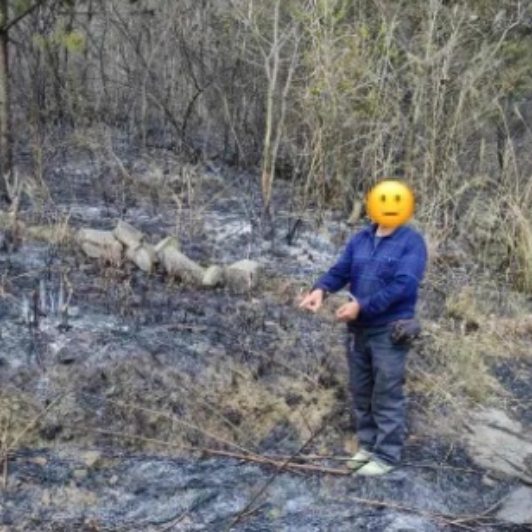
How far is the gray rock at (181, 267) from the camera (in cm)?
455.9
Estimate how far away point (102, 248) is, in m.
4.68
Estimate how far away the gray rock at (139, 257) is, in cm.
461.9
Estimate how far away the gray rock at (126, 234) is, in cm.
474.2
